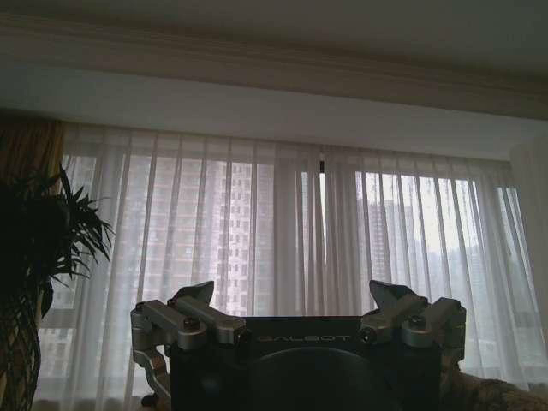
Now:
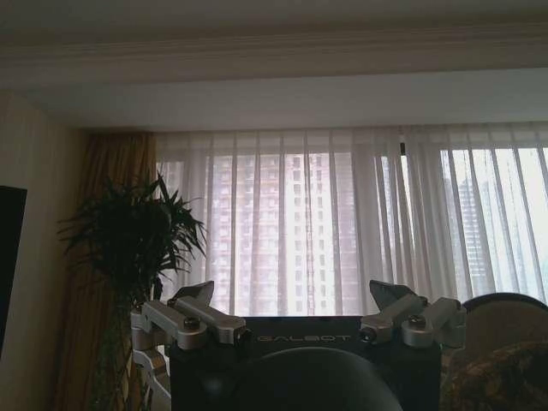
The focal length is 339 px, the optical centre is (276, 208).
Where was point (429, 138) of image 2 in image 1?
[346, 159]
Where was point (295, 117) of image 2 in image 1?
[220, 124]
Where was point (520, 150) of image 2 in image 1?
[420, 178]
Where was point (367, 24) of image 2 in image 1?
[294, 44]
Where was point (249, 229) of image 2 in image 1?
[166, 234]
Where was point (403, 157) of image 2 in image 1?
[322, 175]
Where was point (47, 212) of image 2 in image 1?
out of view
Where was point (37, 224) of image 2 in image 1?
out of view
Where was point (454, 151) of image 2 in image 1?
[366, 174]
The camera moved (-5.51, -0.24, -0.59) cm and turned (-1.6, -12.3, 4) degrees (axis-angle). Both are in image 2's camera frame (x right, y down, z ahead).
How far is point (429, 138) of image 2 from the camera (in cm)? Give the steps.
In image 1: (346, 159)
Lens distortion: small
Corrected for the turn = (346, 159) rotated by (1.6, 12.3, -4) degrees = (423, 138)
Parallax in x = 423 − 429 = -6 px, too small to triangulate
Depth ≈ 260.4 cm
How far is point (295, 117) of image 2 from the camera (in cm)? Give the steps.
In image 1: (220, 124)
Lens distortion: small
Corrected for the turn = (220, 124) rotated by (1.6, 12.3, -4) degrees = (287, 117)
Parallax in x = 287 − 295 = -8 px, too small to triangulate
Depth ≈ 231.8 cm
